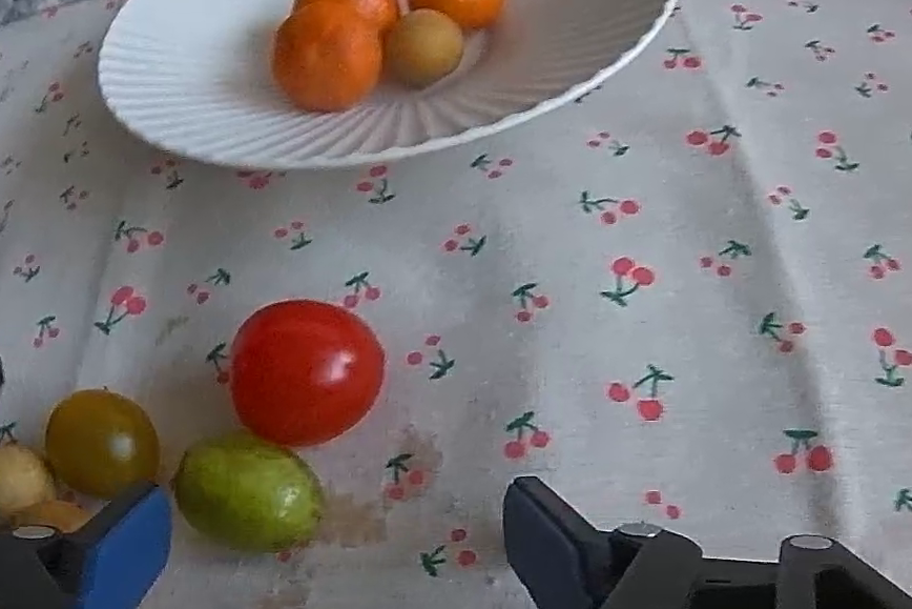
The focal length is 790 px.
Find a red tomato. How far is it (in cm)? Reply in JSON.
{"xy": [306, 373], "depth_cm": 18.4}
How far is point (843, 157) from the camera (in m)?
0.210
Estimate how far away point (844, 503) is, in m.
0.148
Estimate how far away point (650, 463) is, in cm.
16.9
